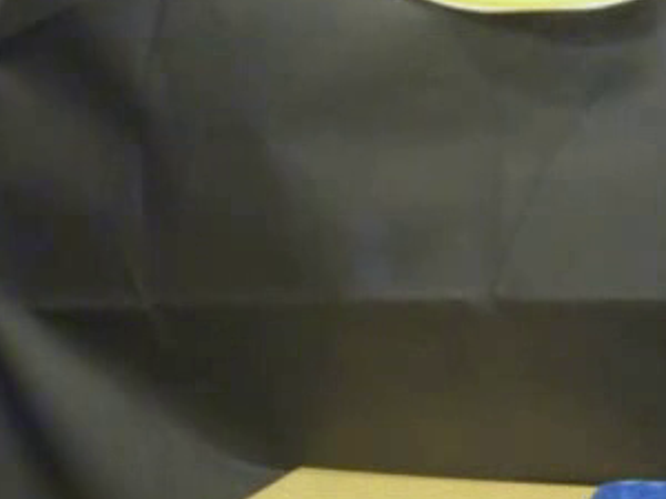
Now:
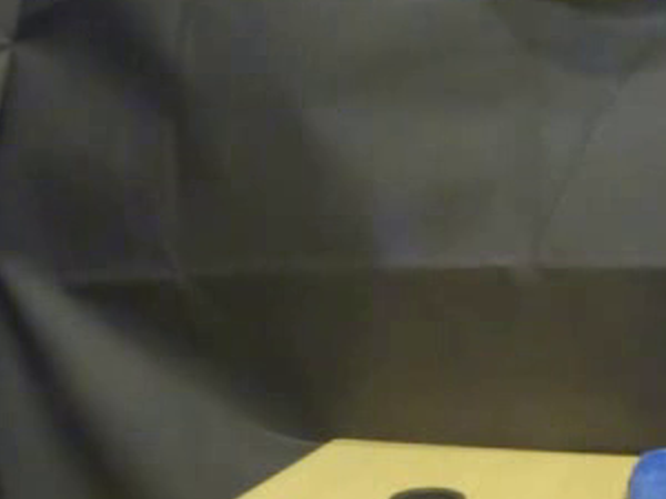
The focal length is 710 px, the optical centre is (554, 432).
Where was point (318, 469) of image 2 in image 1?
[281, 498]
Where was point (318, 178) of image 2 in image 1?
[282, 208]
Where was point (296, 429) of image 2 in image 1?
[260, 458]
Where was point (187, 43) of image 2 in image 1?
[157, 70]
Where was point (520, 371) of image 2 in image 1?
[480, 401]
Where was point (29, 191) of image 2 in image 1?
[2, 216]
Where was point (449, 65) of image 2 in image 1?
[412, 96]
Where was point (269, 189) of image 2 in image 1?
[235, 219]
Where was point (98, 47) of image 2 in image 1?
[70, 73]
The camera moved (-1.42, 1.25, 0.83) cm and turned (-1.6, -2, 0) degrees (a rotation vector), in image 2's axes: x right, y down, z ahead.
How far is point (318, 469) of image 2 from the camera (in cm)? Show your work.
Match in image 1: (281, 498)
Lens distortion: too large to triangulate
Estimated depth ≈ 61.2 cm
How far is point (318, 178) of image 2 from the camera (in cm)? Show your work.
Match in image 1: (282, 208)
Lens distortion: too large to triangulate
Estimated depth ≈ 58.5 cm
